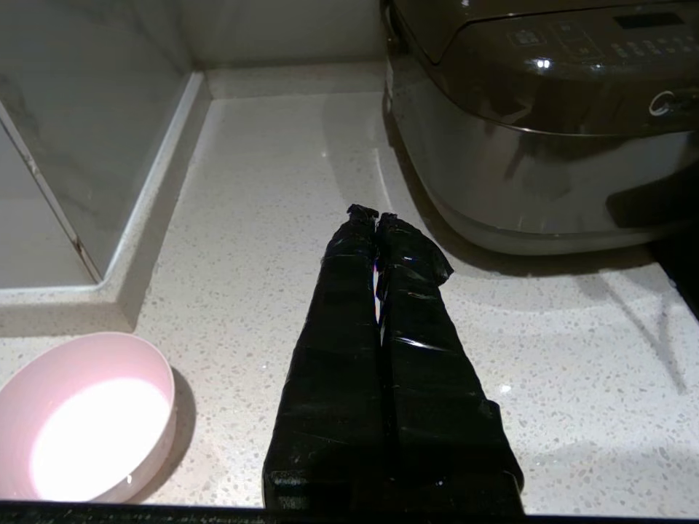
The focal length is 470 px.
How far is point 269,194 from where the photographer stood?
489 mm

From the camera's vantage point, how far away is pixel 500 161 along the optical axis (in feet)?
1.095

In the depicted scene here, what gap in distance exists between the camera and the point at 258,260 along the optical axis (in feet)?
1.393

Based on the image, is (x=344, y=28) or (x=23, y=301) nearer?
(x=23, y=301)

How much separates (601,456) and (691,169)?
20.7cm

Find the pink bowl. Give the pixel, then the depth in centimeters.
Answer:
(79,418), 31.3 centimeters

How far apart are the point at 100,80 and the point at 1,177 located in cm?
12.1

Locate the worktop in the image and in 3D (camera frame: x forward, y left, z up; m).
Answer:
(267, 182), at (0.503, 0.087, 0.084)

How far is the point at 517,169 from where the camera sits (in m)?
0.334

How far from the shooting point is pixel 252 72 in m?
0.611

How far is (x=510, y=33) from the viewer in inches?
12.52

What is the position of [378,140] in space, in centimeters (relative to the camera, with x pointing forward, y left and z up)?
(54.5, -3.2, 13.6)

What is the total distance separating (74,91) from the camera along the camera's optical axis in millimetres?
309

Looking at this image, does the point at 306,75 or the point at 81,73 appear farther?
the point at 306,75

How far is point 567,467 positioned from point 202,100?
1.745ft

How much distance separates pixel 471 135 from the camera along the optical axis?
335 millimetres

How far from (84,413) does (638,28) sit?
44.4 cm

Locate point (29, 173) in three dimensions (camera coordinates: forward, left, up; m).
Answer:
(0.262, 0.181, 0.050)
